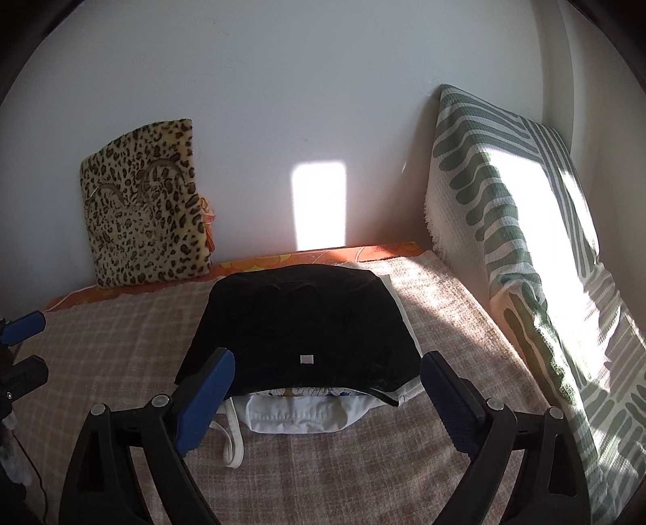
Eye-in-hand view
Guess how far the spot at pixel (407, 451) is from the lens. Tell me briefly.
Approximately 210mm.

Who's closer to the camera, the spot at pixel (301, 418) or the spot at pixel (247, 292)? Tell me briefly.
The spot at pixel (301, 418) sits closer.

The spot at pixel (397, 330) further away than the spot at pixel (376, 465)? Write 1 for yes and 0 for no.
1

Tell me the distance between the spot at pixel (143, 223) and the spot at pixel (376, 465). Tell me briefly.
Approximately 601mm.

